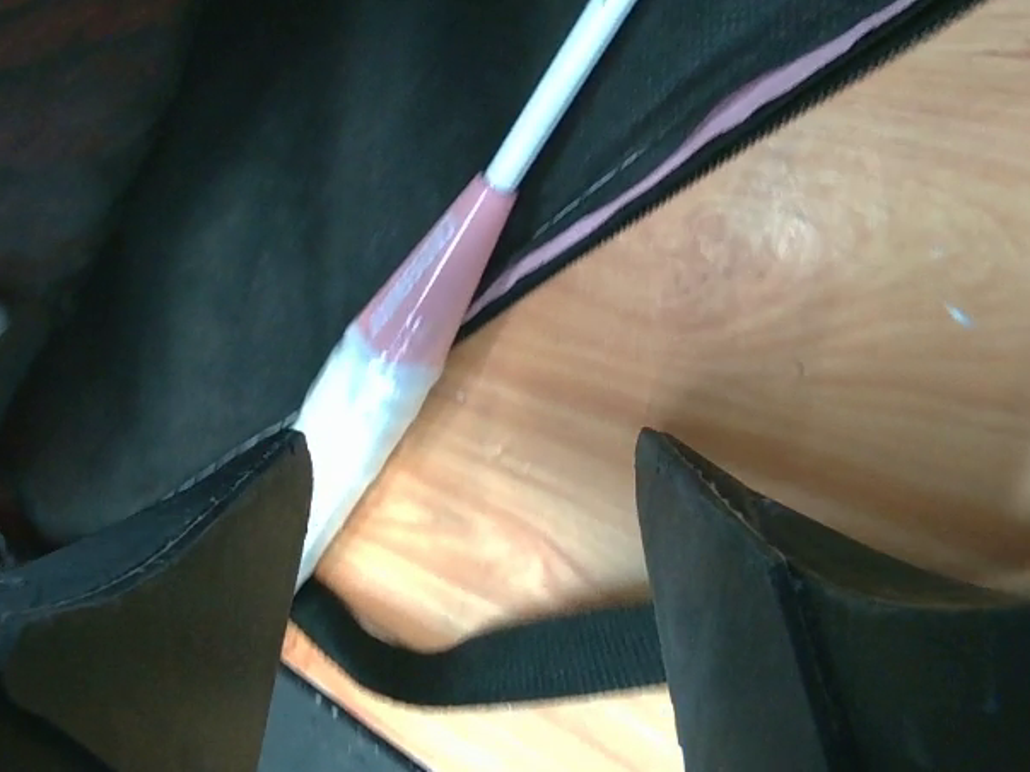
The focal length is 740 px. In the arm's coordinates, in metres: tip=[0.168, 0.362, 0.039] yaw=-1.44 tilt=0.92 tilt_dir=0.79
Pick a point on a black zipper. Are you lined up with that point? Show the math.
Black zipper: pixel (942, 2)
Where the gripper would land, going straight down: (530, 415)
Error right in the picture ≈ 0.076 m
Error up in the picture ≈ 0.077 m
Picture right, in the arm's axes = (cos(yaw), sin(yaw)) = (cos(-1.44), sin(-1.44)) = (0.130, -0.991)
Picture up, in the arm's axes = (-sin(yaw), cos(yaw)) = (0.991, 0.130)
Move = error right × picture right + error up × picture up = 0.076 × (0.130, -0.991) + 0.077 × (0.991, 0.130) = (0.086, -0.065) m
New position = tip + move = (0.168, 0.362) + (0.086, -0.065) = (0.254, 0.297) m
Distance to move = √(0.086² + (-0.065)²) = 0.108 m
Lined up (within 0.02 m)? 0.108 ≥ 0.02, so no
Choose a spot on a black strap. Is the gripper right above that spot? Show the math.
Black strap: pixel (579, 653)
Where the gripper would land, going straight down: (530, 415)
Error right in the picture ≈ 0.015 m
Error up in the picture ≈ -0.056 m
Picture right, in the arm's axes = (cos(yaw), sin(yaw)) = (cos(-1.44), sin(-1.44)) = (0.130, -0.991)
Picture up, in the arm's axes = (-sin(yaw), cos(yaw)) = (0.991, 0.130)
Move = error right × picture right + error up × picture up = 0.015 × (0.130, -0.991) + (-0.056) × (0.991, 0.130) = (-0.054, -0.022) m
New position = tip + move = (0.168, 0.362) + (-0.054, -0.022) = (0.114, 0.340) m
Distance to move = √((-0.054)² + (-0.022)²) = 0.058 m
Lined up (within 0.02 m)? 0.058 ≥ 0.02, so no
